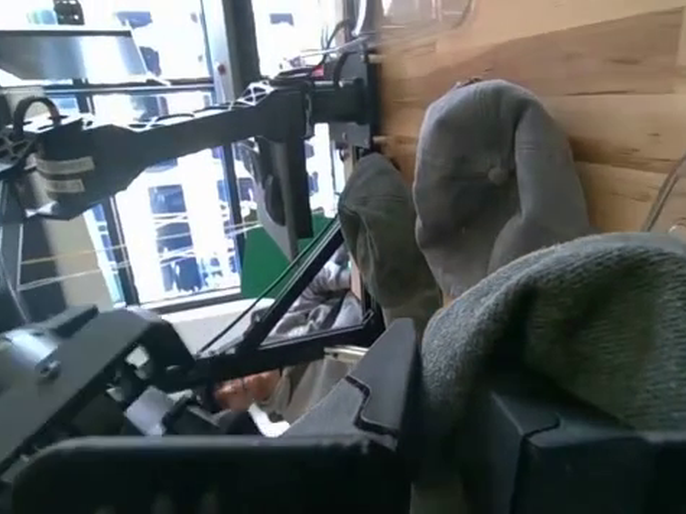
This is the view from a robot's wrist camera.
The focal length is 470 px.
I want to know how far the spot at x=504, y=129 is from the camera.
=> Its depth is about 13.1 inches.
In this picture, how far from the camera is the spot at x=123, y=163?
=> About 18.7 inches from the camera.
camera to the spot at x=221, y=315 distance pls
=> The depth is 152.6 inches.
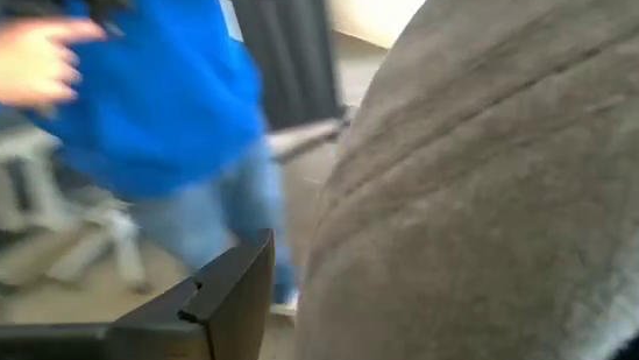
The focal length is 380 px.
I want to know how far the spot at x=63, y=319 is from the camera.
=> Its depth is about 63.5 inches.
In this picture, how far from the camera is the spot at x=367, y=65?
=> About 129.4 inches from the camera.
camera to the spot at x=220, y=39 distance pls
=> The depth is 26.0 inches.
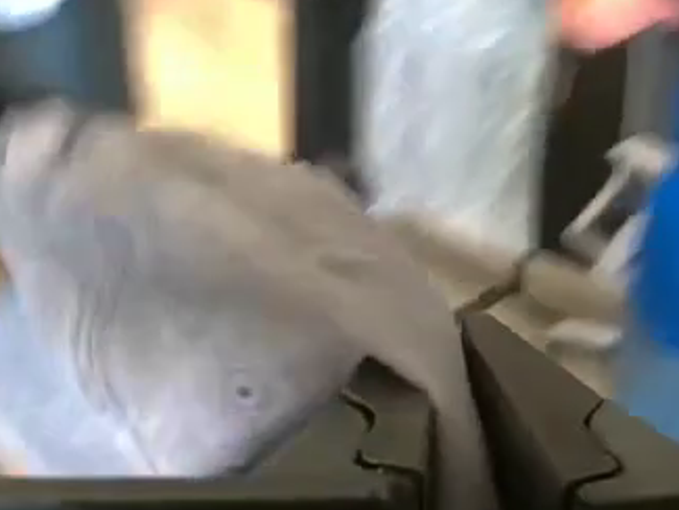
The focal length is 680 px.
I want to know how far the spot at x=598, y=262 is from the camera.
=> Its depth is about 66.8 inches.
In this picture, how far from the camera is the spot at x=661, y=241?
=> About 29.2 inches from the camera.
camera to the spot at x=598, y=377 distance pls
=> The depth is 78.9 inches.
